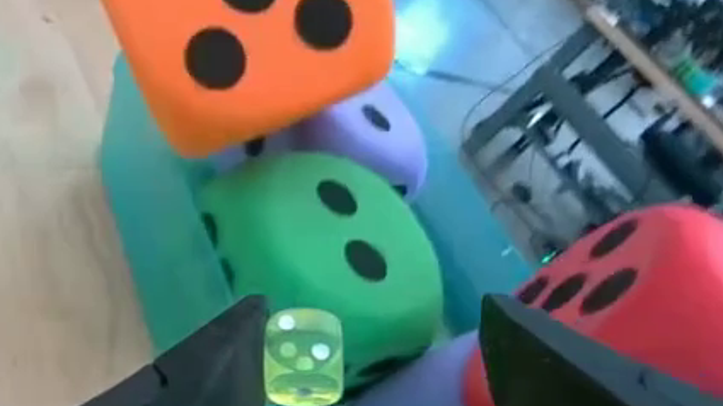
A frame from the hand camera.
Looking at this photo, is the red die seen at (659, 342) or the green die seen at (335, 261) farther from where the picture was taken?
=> the green die
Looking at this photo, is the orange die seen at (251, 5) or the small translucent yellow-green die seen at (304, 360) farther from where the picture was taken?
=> the orange die
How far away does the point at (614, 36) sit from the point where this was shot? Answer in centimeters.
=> 215.3 cm
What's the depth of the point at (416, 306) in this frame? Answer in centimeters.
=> 18.7 cm
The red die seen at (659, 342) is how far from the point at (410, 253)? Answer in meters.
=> 0.091 m
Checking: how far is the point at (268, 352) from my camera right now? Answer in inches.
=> 4.0 in
